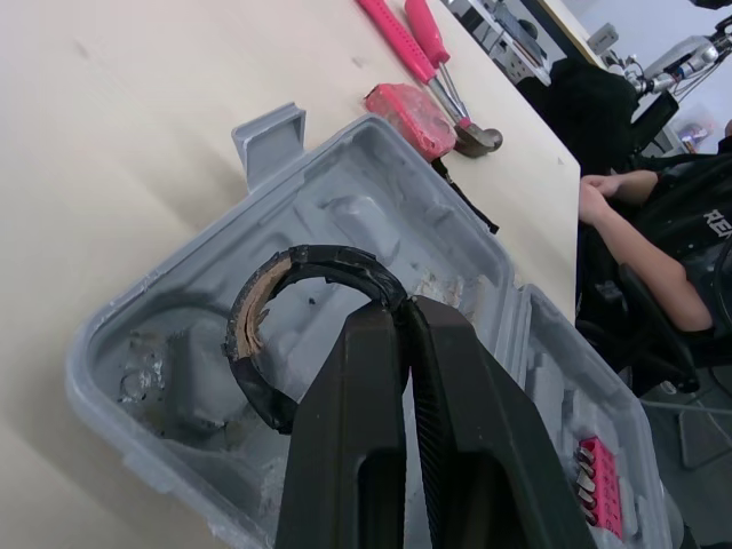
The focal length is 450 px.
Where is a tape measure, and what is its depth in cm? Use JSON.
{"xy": [412, 118], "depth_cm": 26.8}
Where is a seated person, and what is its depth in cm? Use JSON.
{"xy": [642, 251], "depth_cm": 83.2}
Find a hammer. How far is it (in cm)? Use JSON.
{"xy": [476, 138], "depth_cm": 33.8}
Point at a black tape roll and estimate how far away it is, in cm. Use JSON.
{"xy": [333, 260], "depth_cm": 9.7}
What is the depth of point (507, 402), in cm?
6.5
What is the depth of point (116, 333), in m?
0.10
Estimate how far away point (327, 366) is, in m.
0.07
